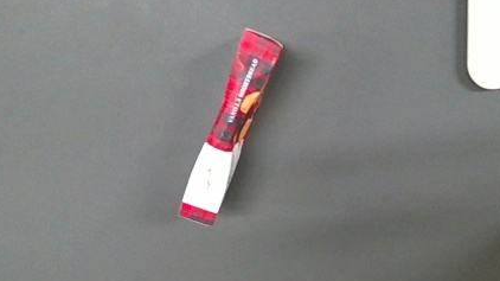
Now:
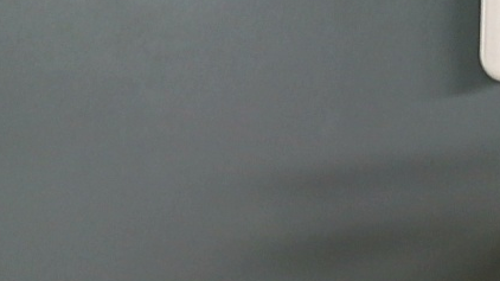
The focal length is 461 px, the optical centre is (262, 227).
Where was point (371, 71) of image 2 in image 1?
[365, 81]
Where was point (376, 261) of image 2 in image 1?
[371, 256]
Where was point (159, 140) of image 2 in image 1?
[169, 145]
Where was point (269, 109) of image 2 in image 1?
[270, 116]
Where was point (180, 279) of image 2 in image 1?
[189, 272]
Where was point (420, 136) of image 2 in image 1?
[411, 141]
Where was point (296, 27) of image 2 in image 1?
[295, 41]
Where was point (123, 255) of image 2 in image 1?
[137, 250]
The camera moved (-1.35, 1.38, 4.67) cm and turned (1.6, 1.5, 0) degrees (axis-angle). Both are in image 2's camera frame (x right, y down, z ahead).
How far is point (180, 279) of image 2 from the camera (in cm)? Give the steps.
In image 1: (189, 272)
Lens distortion: small
Corrected for the turn = (189, 272) rotated by (-1.6, -1.5, 0) degrees = (176, 285)
Parallax in y = 285 − 279 = 6 px, too small to triangulate
Estimated depth ≈ 61.0 cm
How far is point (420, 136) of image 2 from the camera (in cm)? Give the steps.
In image 1: (411, 141)
Lens distortion: small
Corrected for the turn = (411, 141) rotated by (-1.6, -1.5, 0) degrees = (397, 155)
Parallax in x = 397 − 420 = -23 px
Pixels from centre = 397 − 262 = 135 px
Depth = (focal length × move right − pixels from centre × move ahead) / parallax = (461 × (-1.35) − 135 × 4.67) / (-23) = (-622.35 − 630.45) / (-23) = -1252.8 / (-23) = 54.5 cm
